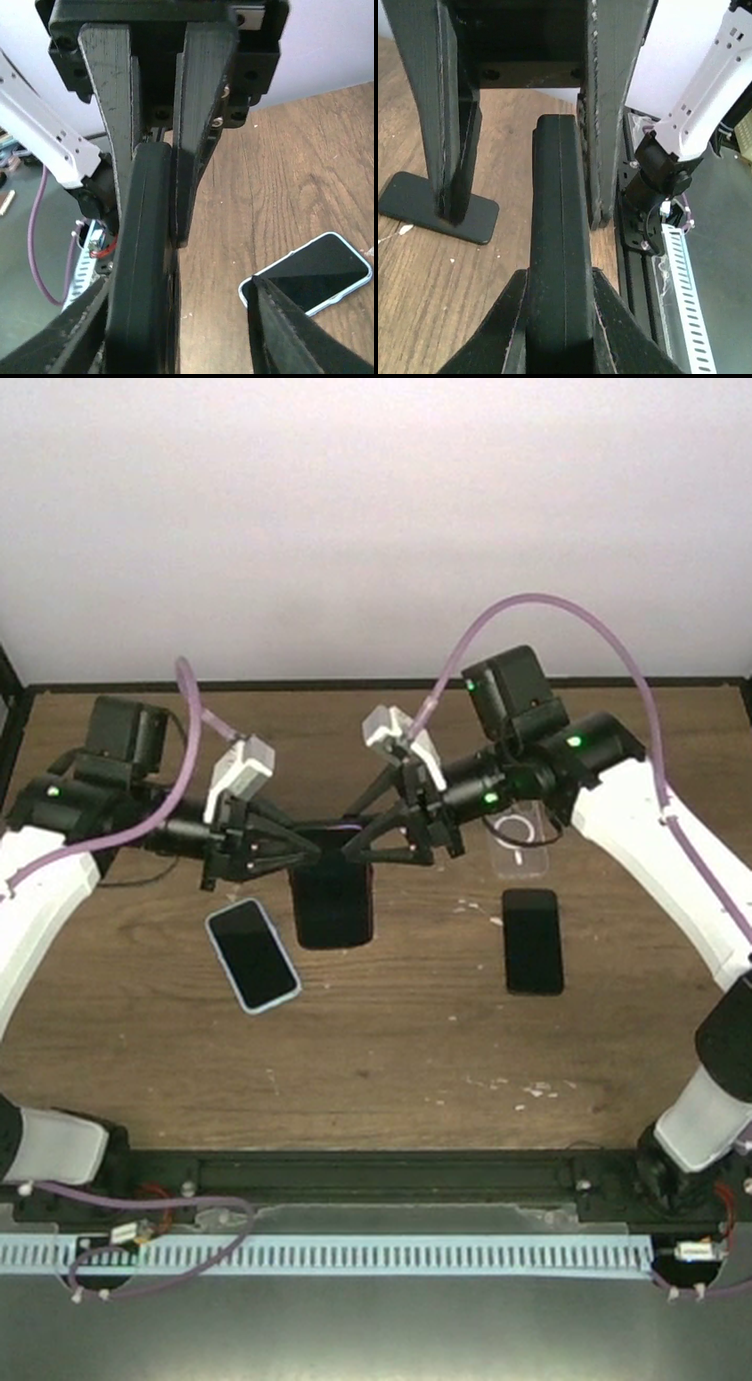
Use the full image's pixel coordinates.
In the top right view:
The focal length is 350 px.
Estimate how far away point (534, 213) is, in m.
0.079
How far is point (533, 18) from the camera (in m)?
0.131
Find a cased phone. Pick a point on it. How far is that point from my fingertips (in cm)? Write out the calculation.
Where the fingertips would meet: at (557, 290), depth ≈ 9.5 cm
Cased phone: at (561, 232), depth ≈ 7.4 cm
Forward = object depth - fingertip depth = 7.4 - 9.5 = -2.1 cm
Right of the fingertips ≈ 0.1 cm
Down from the fingertips ≈ -2.0 cm
Distance = √(forward² + right² + down²) = √((-2.1)² + 0.1² + (-2.0)²) = 2.9 cm
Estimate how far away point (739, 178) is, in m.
0.797
